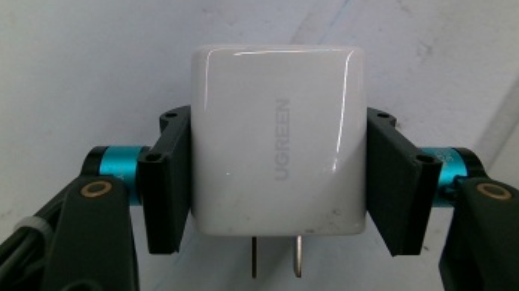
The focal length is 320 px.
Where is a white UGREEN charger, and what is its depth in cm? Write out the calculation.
Location: (278, 94)
Endpoints: (278, 47), (278, 235)
Size in the image = 235 - 47 = 188 px
True size ~ 5.3 cm
Distance from the camera = focal length * true size / size in the image = 320 * 5.3 / 188 = 9.0 cm
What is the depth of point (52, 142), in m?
0.12
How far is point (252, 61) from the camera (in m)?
0.09
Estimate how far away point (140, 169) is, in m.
0.07
